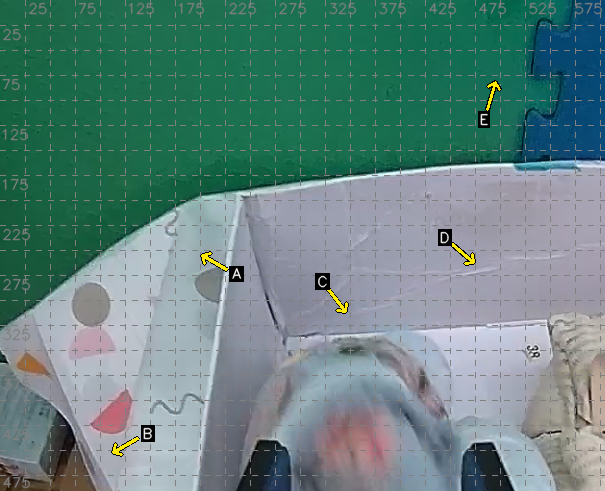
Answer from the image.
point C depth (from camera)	300 mm.
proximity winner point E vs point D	Point D.
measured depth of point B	374 mm.
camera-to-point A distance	375 mm.
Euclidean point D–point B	288 mm.
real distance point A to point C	122 mm.
